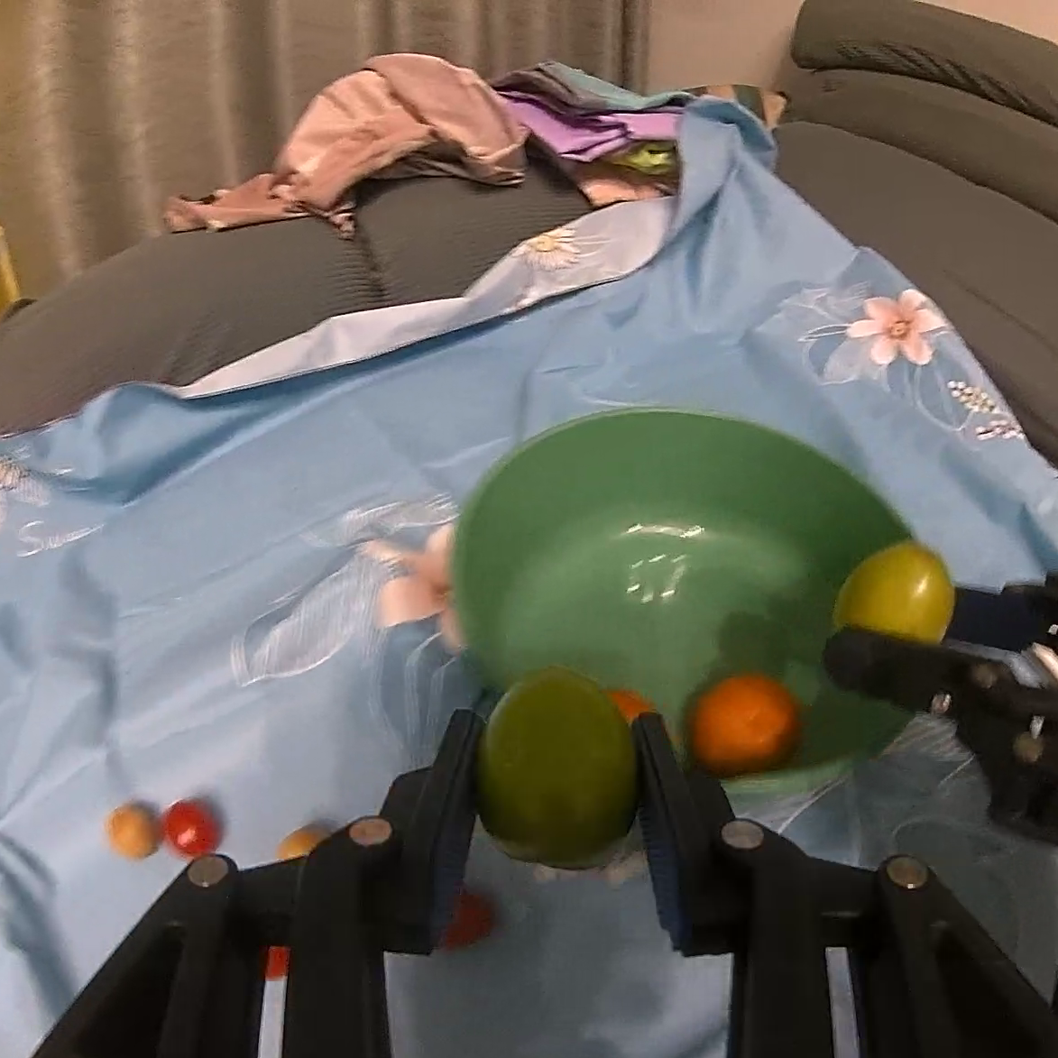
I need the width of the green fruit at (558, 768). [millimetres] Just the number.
30
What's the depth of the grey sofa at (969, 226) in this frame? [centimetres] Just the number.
46.9
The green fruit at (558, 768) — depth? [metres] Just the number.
0.094
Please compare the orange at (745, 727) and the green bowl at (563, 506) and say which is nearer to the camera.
orange
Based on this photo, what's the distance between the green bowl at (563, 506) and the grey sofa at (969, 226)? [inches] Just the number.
28.7
